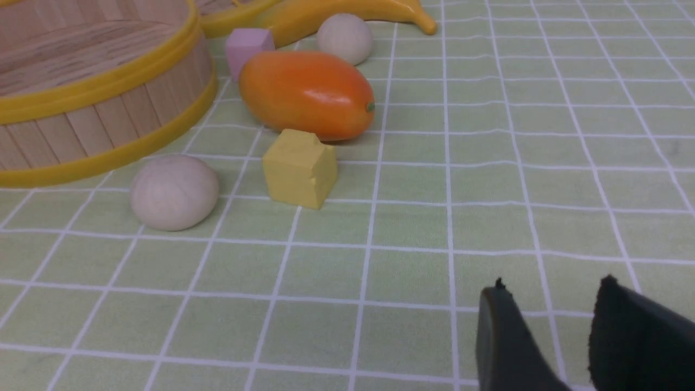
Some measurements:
Compute the depth of the point at (x=296, y=279) in camera coordinates. Report lengths in cm. A rough figure will do.

About 28 cm from the camera.

What's the z-distance of the point at (x=188, y=70) from the camera? Report lengths in cm. A rough figure will do.

Maybe 38 cm.

How far do you reckon the point at (x=561, y=201) is from the point at (x=613, y=335)? Report lengths in cm. A rough figure will do.

roughly 23 cm

Which one is closer up, the point at (x=561, y=201) or the point at (x=489, y=24)?

That would be the point at (x=561, y=201).

